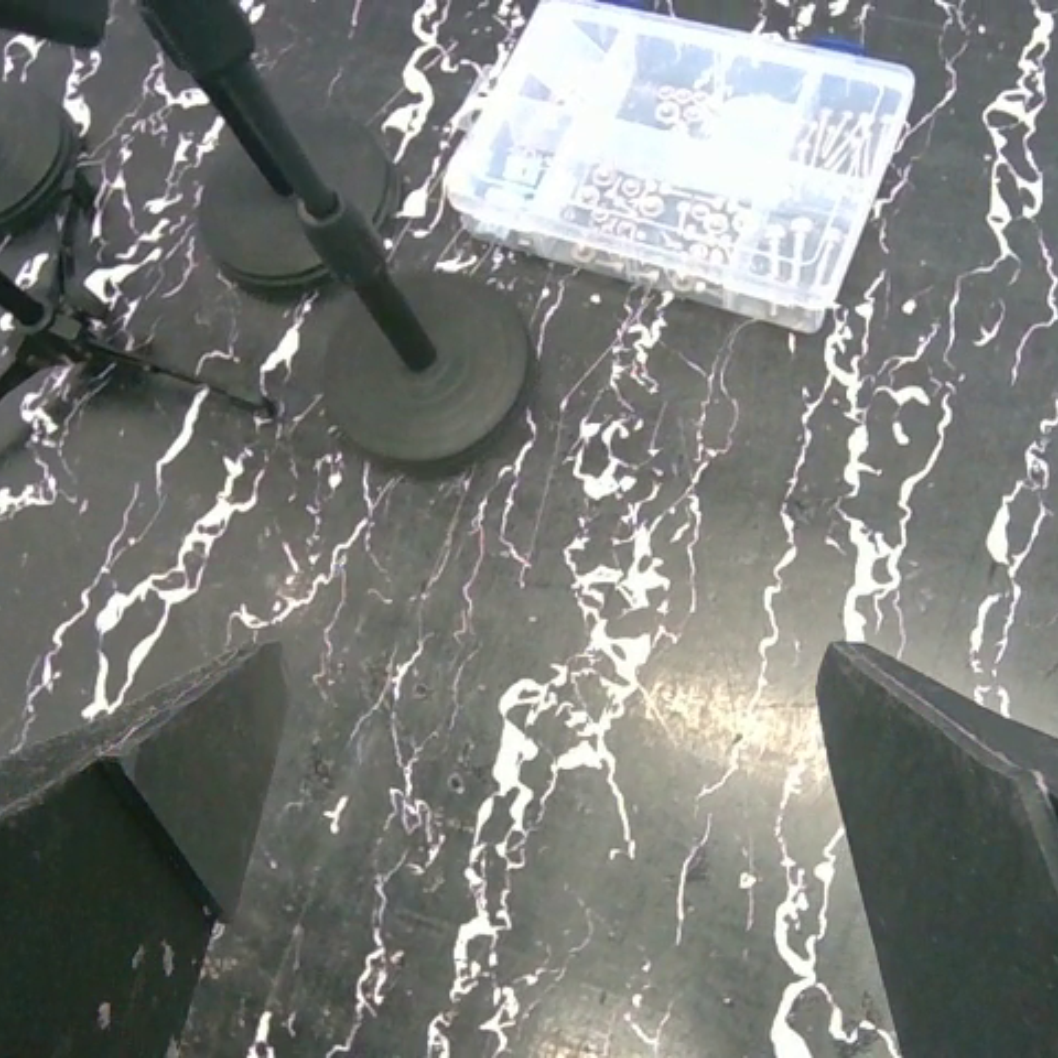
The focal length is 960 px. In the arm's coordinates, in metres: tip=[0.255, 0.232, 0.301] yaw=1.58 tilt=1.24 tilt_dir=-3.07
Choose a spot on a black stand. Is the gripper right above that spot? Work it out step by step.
Black stand: at (426, 358)
Where the gripper would land: (666, 808)
Gap right in the picture: about -0.105 m
Gap up in the picture: about 0.216 m
Picture right, in the arm's axes = (cos(yaw), sin(yaw)) = (cos(1.58), sin(1.58)) = (-0.009, 1.000)
Picture up, in the arm's axes = (-sin(yaw), cos(yaw)) = (-1.000, -0.009)
Move = gap right * picture right + gap up * picture up = -0.105 * (-0.009, 1.000) + 0.216 * (-1.000, -0.009) = (-0.215, -0.107) m
Goal = tip + move = (0.255, 0.232) + (-0.215, -0.107) = (0.040, 0.125) m
Distance to move = sqrt((-0.215)^2 + (-0.107)^2) = 0.240 m
Lined up (within 0.02 m)? 0.240 >= 0.02, so no
